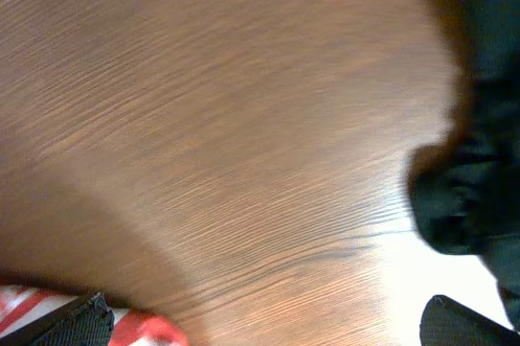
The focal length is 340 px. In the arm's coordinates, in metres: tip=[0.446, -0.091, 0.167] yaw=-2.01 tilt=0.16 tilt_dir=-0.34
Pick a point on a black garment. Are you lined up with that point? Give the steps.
Black garment: pixel (509, 202)
Where the gripper would land: (269, 173)
Gap right in the picture ≈ 0.165 m
Gap up in the picture ≈ -0.011 m
Picture right, in the arm's axes = (cos(yaw), sin(yaw)) = (cos(-2.01), sin(-2.01)) = (-0.425, -0.905)
Picture up, in the arm's axes = (-sin(yaw), cos(yaw)) = (0.905, -0.425)
Move = gap right · picture right + gap up · picture up = 0.165 · (-0.425, -0.905) + (-0.011) · (0.905, -0.425) = (-0.080, -0.145) m
New position = tip + move = (0.446, -0.091) + (-0.080, -0.145) = (0.366, -0.236) m
Length of the move = √((-0.080)² + (-0.145)²) = 0.166 m
Lined up (within 0.02 m)? 0.166 ≥ 0.02, so no
